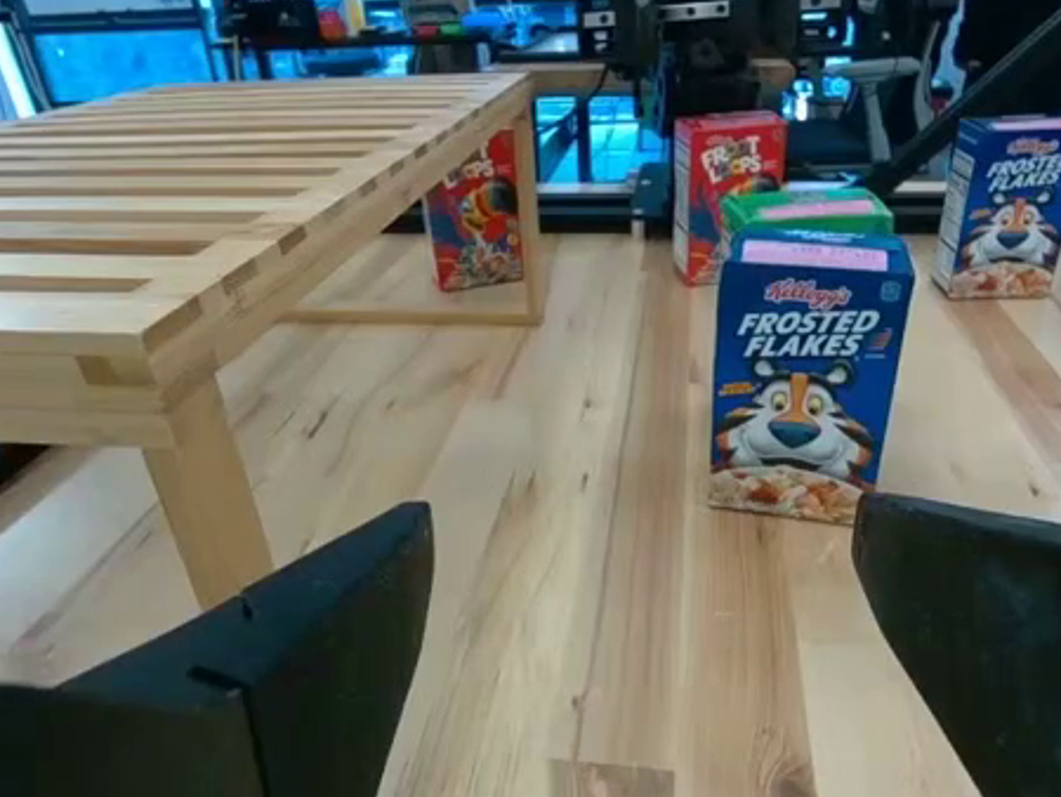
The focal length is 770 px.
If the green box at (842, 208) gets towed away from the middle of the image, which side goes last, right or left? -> Left
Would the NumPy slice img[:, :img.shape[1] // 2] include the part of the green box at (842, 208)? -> No
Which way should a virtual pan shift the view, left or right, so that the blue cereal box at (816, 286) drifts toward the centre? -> Right
